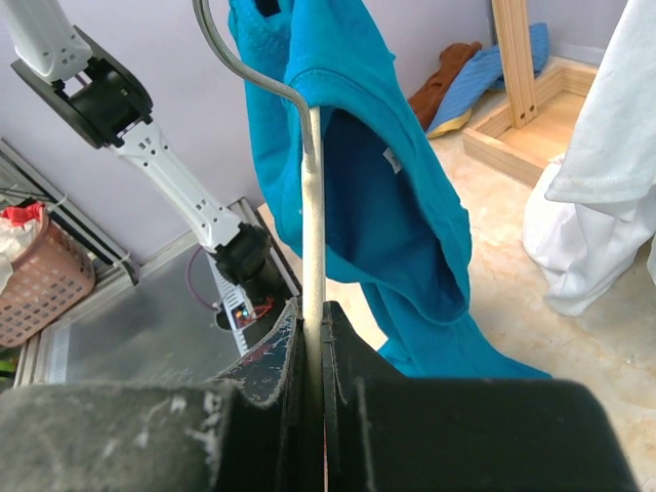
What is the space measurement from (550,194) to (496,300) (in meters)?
0.314

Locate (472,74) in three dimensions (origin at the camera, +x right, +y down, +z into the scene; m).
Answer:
(0.280, -0.341, 0.775)

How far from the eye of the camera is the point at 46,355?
0.832 meters

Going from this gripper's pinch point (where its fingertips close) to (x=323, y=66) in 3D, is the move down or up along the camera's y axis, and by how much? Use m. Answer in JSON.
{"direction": "up", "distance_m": 0.089}

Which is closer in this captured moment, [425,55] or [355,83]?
[355,83]

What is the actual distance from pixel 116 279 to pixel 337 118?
2.908 ft

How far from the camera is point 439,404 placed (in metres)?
0.033

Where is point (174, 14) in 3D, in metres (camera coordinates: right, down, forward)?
(-0.262, -0.401, 0.679)

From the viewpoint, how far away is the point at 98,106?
0.460 metres

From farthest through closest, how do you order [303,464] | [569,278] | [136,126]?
1. [136,126]
2. [569,278]
3. [303,464]

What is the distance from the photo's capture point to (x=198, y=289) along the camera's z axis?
2.575 feet

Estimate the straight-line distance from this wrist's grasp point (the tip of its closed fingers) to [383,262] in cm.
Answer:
6.4

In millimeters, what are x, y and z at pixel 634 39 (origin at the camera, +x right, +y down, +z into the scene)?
(162, -111, 210)

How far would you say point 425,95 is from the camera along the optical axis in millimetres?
881

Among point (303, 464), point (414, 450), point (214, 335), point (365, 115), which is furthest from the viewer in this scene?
point (214, 335)

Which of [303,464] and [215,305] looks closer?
[303,464]

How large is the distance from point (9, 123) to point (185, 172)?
39.1 centimetres

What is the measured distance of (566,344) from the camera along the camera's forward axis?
18.37 inches

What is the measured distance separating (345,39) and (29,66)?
431 millimetres

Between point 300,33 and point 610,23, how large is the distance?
872 mm

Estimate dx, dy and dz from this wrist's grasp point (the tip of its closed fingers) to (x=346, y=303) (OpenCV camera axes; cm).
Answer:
(3.3, 6.5, 48.0)

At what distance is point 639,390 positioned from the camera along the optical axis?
1.350 feet

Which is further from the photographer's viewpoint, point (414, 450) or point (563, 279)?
point (563, 279)

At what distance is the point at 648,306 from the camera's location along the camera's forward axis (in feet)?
1.505

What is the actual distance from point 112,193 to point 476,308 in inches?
28.07

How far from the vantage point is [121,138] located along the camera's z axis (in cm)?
47.8

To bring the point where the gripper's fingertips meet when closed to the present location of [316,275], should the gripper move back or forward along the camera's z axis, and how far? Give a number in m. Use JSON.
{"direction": "back", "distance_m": 0.025}
